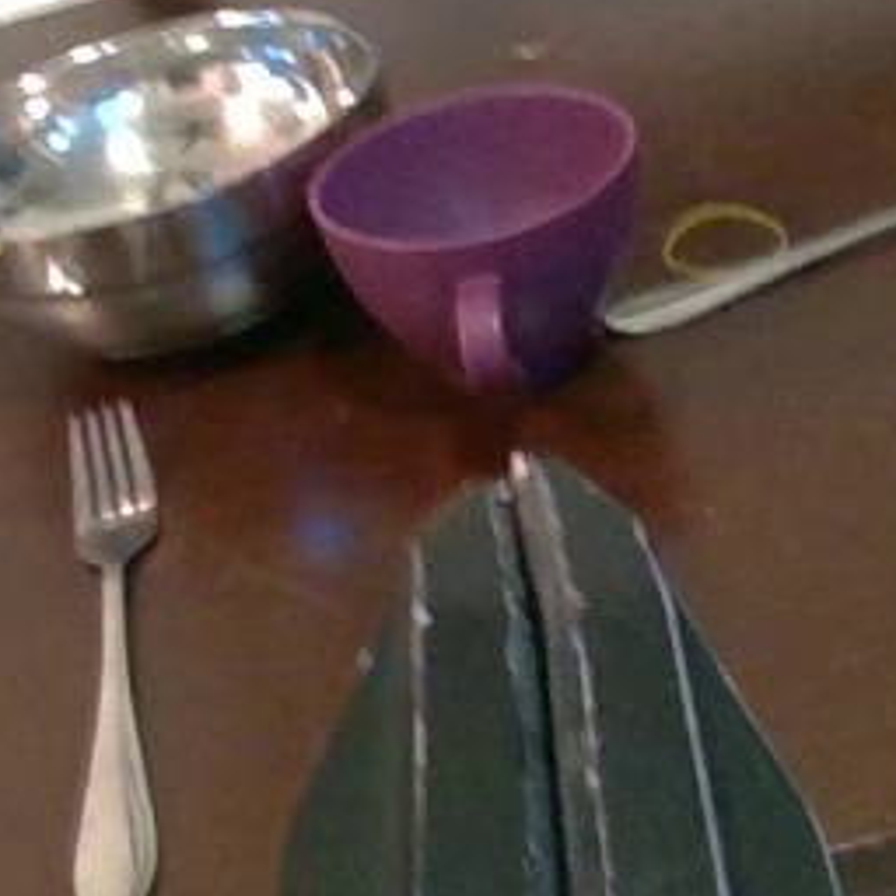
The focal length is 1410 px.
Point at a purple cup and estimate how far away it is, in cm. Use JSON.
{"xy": [418, 197], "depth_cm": 43.2}
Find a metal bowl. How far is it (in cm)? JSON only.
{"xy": [50, 180], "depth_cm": 47.6}
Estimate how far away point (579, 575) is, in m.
0.09
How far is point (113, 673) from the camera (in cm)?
34.5
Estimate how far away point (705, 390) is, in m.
0.39
